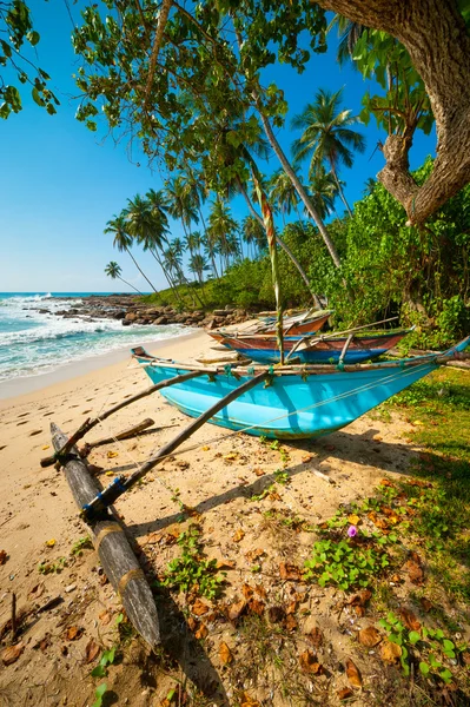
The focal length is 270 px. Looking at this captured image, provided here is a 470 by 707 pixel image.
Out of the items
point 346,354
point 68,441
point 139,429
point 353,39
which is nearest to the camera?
point 68,441

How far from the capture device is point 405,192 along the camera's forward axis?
3172mm

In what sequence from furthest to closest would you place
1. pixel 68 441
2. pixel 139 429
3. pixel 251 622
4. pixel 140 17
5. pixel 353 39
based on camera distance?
pixel 353 39, pixel 139 429, pixel 68 441, pixel 140 17, pixel 251 622

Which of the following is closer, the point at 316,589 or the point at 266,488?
the point at 316,589

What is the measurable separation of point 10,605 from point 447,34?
5707 mm

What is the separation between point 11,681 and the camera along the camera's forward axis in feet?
6.11

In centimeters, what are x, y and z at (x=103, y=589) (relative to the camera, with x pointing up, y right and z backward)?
(-215, -120, -242)

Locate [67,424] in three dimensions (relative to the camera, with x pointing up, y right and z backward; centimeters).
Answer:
(-164, -386, -612)

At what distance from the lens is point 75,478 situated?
3691 mm

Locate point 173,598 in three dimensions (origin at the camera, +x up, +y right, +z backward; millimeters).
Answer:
(-2110, -529, -2291)

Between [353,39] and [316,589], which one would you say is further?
[353,39]

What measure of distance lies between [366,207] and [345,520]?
961 centimetres

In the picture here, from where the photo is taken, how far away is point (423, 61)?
196cm

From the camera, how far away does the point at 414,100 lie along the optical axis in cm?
303

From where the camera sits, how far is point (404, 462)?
3.81 metres

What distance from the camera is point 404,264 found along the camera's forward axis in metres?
8.40

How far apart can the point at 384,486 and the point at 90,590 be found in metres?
3.39

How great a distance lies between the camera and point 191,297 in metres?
43.0

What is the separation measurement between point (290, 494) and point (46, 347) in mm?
21447

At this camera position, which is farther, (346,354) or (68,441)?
(346,354)

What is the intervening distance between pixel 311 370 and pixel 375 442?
1.86 metres

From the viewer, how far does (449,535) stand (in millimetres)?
2609

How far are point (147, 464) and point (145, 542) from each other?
30.7 inches
